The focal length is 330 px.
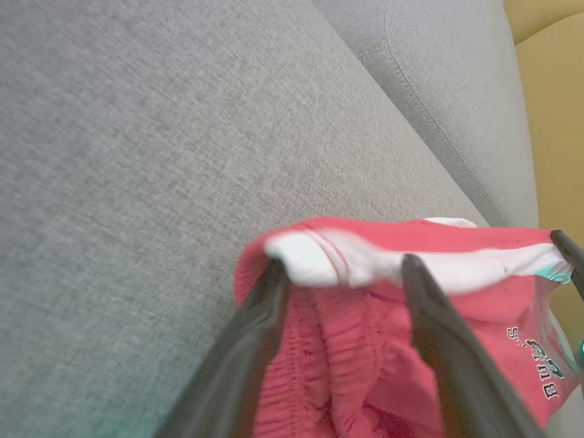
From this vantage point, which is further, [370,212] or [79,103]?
[370,212]

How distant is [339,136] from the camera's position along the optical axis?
0.703 ft

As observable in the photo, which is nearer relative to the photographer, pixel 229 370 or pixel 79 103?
pixel 229 370

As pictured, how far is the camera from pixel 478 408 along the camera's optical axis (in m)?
0.055

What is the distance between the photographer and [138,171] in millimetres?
119

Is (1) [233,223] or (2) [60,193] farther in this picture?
(1) [233,223]

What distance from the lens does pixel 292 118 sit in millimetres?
186

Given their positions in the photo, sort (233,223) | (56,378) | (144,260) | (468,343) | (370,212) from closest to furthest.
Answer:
(468,343) → (56,378) → (144,260) → (233,223) → (370,212)

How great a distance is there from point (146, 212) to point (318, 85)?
5.69 inches

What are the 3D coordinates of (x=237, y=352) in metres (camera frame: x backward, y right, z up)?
(-0.072, -0.012, -0.030)

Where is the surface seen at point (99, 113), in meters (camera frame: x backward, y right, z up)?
(-0.117, -0.062, 0.034)

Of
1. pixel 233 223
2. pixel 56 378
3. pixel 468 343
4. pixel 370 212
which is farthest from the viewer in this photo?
pixel 370 212

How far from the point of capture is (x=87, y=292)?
0.099 meters

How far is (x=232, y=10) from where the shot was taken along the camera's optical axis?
0.182 m

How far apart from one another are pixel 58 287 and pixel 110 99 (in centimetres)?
6.4

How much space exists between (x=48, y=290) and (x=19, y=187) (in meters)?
0.029

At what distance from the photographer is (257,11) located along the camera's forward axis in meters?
0.196

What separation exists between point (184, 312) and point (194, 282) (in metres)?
0.011

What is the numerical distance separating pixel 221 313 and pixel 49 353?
0.161 ft

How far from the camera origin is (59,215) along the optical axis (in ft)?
0.330

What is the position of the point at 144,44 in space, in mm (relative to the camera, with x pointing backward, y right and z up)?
(-137, -56, 67)

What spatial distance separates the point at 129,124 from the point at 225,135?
38 millimetres

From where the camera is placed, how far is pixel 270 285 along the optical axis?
91 mm
